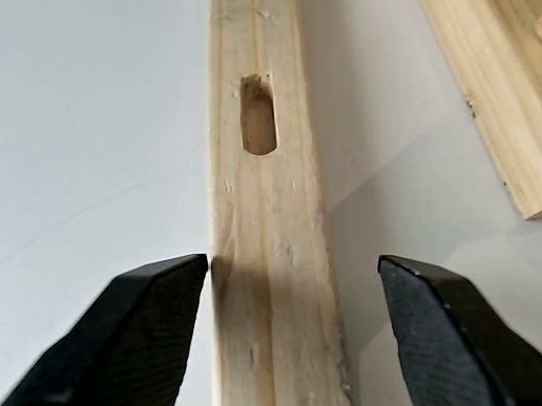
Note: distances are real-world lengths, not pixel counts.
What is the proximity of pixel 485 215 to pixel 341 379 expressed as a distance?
0.095 m

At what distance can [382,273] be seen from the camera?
89mm

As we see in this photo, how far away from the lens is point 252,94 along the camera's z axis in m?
0.127

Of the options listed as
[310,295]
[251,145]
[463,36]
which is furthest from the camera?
[463,36]

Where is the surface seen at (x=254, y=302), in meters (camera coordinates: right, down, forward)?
(-0.005, 0.029, 0.088)

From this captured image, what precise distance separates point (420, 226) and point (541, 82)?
0.067m

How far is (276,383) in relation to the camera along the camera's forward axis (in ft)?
0.260

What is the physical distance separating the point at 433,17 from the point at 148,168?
0.165 meters

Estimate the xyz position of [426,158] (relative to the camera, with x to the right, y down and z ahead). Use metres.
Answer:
(0.070, -0.019, 0.141)

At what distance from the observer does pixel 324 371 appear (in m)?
0.080

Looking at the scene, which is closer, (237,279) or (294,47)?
(237,279)

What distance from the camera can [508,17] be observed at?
13.3 cm

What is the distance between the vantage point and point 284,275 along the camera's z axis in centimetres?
9.1

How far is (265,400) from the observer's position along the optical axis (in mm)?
78

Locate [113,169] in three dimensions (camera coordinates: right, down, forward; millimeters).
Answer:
(-66, -14, 141)

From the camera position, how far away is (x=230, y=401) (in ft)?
0.260

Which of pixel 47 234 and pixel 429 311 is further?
pixel 47 234

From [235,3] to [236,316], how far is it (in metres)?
0.125

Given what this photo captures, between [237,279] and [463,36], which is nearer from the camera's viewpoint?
[237,279]

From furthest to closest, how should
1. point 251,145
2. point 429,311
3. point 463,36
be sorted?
point 463,36 > point 251,145 > point 429,311

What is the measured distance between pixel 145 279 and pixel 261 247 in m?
0.036

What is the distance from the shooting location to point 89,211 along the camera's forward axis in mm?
133

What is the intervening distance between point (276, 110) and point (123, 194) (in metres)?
0.072
